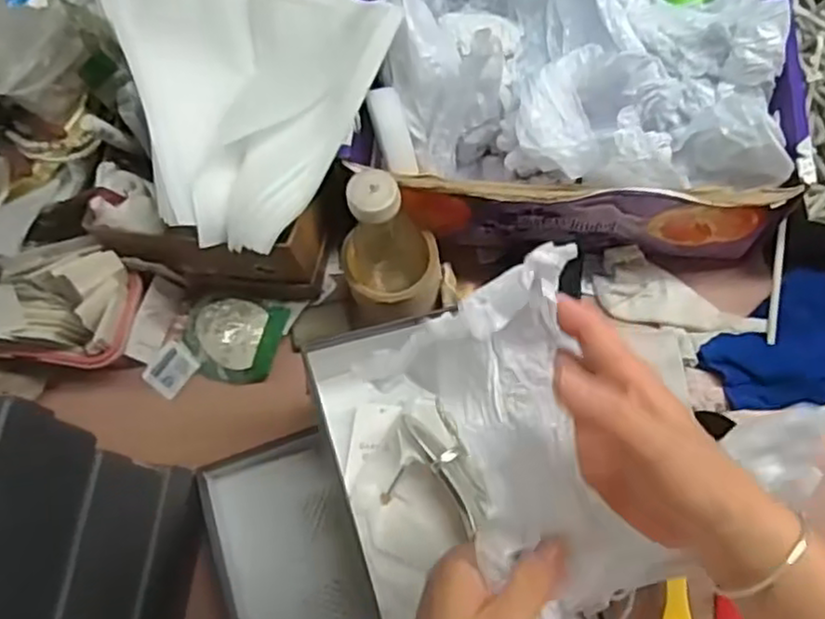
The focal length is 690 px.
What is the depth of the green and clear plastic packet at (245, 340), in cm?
66.9
